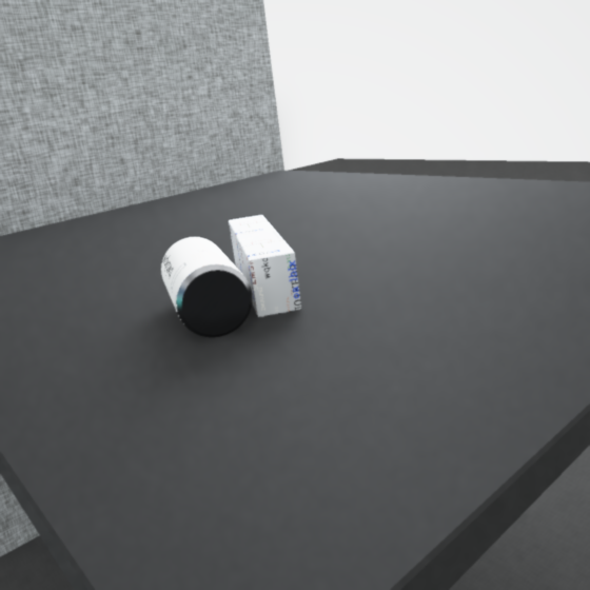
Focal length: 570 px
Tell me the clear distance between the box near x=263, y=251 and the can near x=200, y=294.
0.7 cm
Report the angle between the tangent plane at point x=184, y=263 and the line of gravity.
61 deg
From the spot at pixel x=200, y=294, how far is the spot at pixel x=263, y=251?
8.5 cm
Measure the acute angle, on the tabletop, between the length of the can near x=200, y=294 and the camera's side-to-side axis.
71 deg
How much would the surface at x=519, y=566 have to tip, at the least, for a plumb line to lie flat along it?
90 deg
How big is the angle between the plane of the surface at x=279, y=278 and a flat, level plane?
90 deg
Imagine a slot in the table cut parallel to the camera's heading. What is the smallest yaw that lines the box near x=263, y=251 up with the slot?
10 deg
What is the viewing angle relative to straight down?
70 deg
